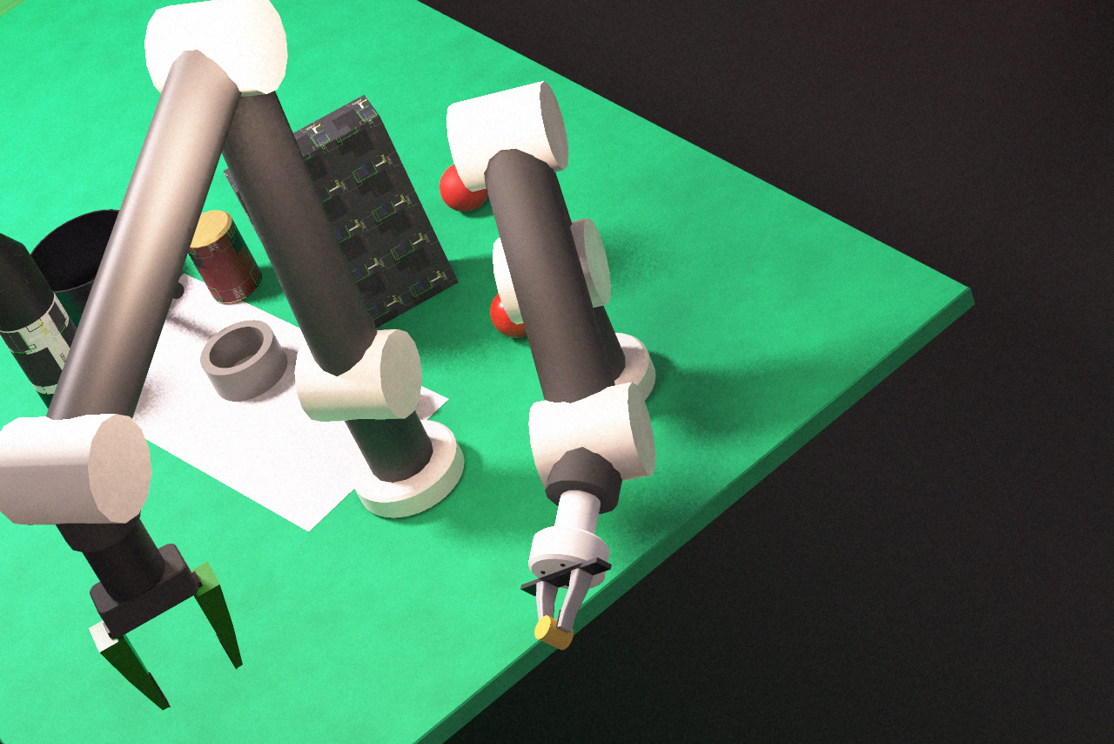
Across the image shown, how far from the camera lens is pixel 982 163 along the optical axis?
13.103 ft

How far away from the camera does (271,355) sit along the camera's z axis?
9.843 ft

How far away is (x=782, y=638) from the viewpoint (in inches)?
132.69

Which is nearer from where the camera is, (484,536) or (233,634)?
(233,634)

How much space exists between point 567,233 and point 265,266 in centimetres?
78.7

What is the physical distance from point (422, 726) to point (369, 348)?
431mm

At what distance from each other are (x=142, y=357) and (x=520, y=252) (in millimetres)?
478

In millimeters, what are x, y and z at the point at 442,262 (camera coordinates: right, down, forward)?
(-147, -141, 3018)

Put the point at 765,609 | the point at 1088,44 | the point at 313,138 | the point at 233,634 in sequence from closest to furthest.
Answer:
the point at 233,634, the point at 313,138, the point at 765,609, the point at 1088,44

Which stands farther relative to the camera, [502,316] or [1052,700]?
[1052,700]

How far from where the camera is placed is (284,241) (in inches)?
99.80

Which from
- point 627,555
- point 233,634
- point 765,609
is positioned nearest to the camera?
point 233,634

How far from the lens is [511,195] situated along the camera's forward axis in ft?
8.364

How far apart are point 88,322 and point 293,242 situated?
1.162ft

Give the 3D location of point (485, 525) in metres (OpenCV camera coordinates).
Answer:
(-0.083, 0.177, 2.696)

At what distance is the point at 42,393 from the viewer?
10.171 feet

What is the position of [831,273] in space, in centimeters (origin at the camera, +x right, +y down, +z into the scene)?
(33.0, -11.9, 281.8)

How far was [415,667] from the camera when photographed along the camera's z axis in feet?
8.426

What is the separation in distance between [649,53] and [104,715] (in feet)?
7.393

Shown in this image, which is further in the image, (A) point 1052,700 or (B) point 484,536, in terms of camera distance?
(A) point 1052,700

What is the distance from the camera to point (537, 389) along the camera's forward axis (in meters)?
2.840

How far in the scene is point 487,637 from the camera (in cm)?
256.6

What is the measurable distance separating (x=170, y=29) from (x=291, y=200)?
226 millimetres
